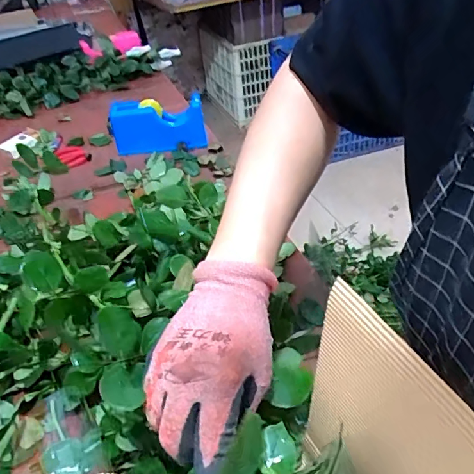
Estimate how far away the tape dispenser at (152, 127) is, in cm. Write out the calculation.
Edges: (110, 131), (203, 119)
Real span ≈ 20.3 cm
Apparent span = √((203 - 110)² + (131 - 119)²) = 94 px
Focal length ≈ 440 px
Distance = focal length · real span / apparent span = 440 · 20.3 / 94 = 95.0 cm
